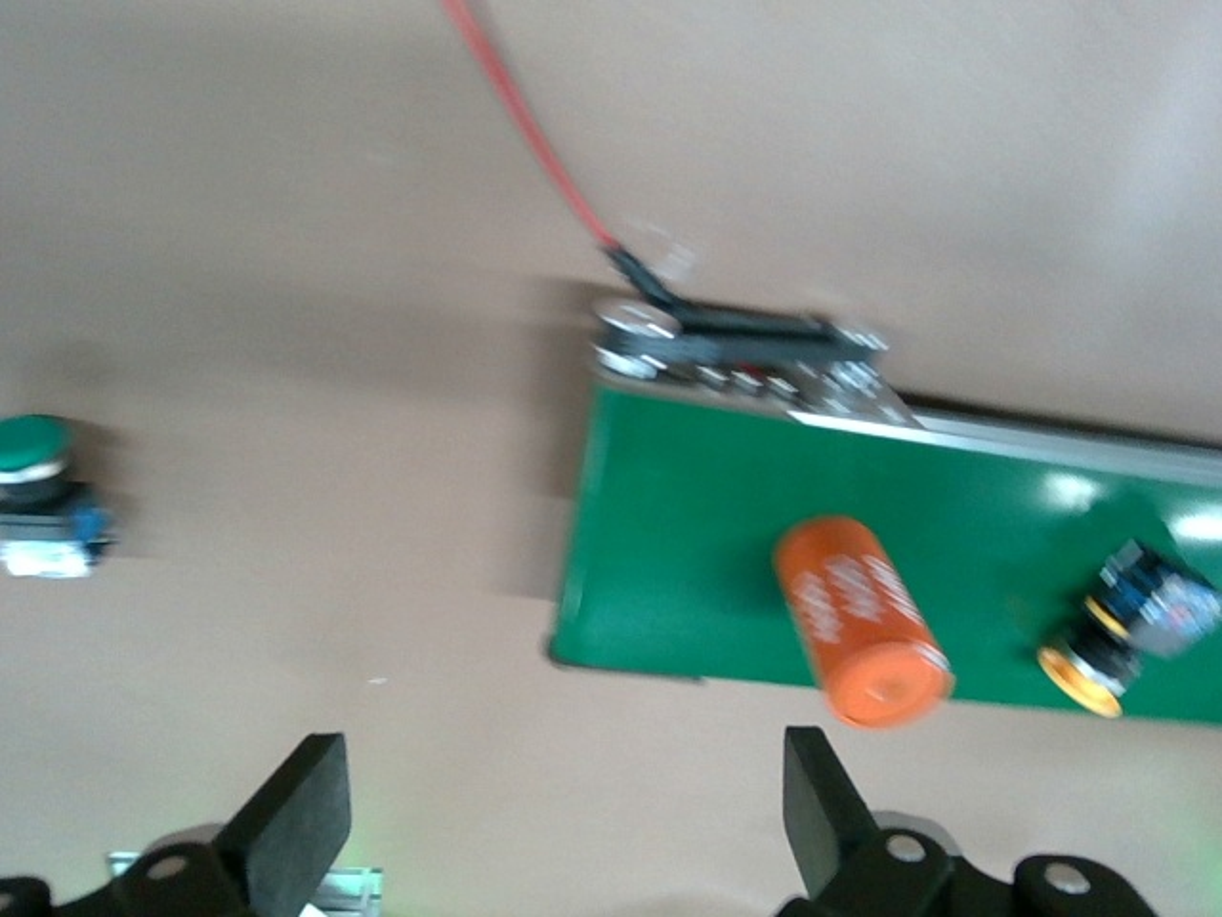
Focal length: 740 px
Input: What's the grasp width for the orange cylinder, in inches? Roughly is fine. Just the number.
Output: 2
Input: What's your best estimate of how long the orange cylinder is, in inches? Roughly is fine. Just the number.
Output: 3
Input: Is the orange cylinder farther from the camera than the green button, or is it the other way around?
Output: green button
